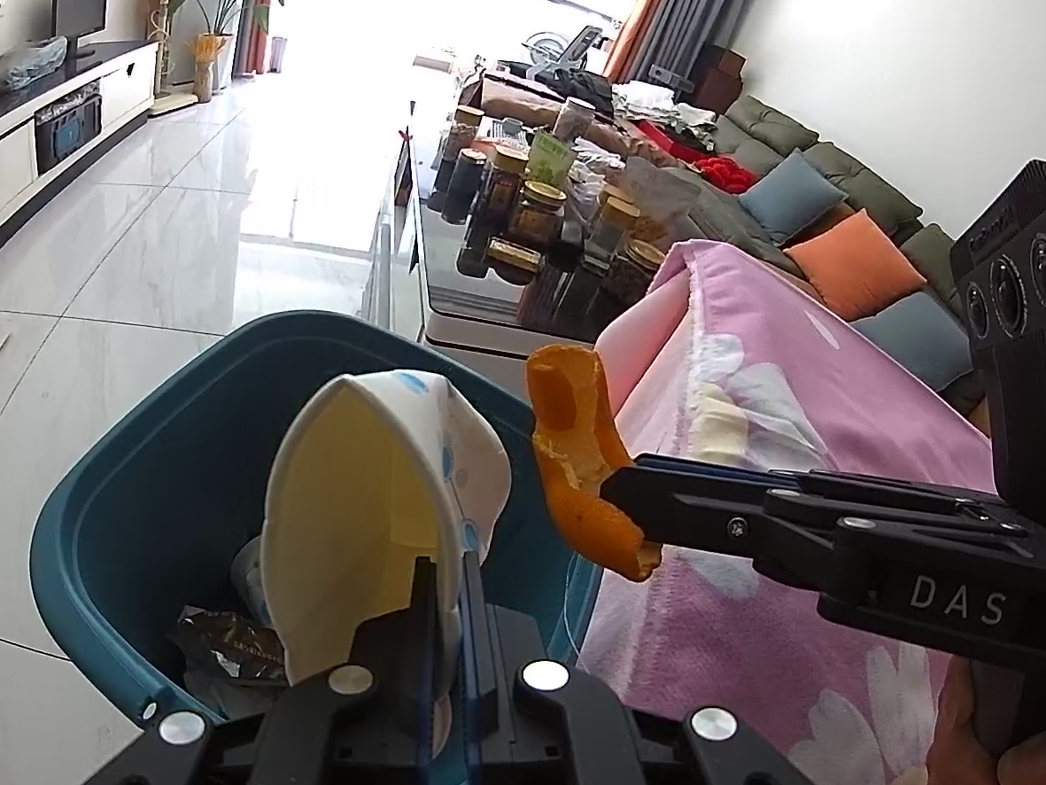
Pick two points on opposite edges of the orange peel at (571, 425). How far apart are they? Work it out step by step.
True size ≈ 6.4 cm
Opposite edges: (546, 346), (618, 572)
Apparent size = √((618 − 546)² + (572 − 346)²) = 237 px
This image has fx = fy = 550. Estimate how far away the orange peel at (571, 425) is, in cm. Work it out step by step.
Depth = focal length × true size ÷ apparent size = 550 × 6.4 ÷ 237 = 14.9 cm
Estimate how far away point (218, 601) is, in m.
0.314
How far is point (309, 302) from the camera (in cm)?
138.4
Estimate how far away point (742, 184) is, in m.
2.006
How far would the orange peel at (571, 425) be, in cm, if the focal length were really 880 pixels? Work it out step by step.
Depth = focal length × true size ÷ apparent size = 880 × 6.4 ÷ 237 = 23.8 cm
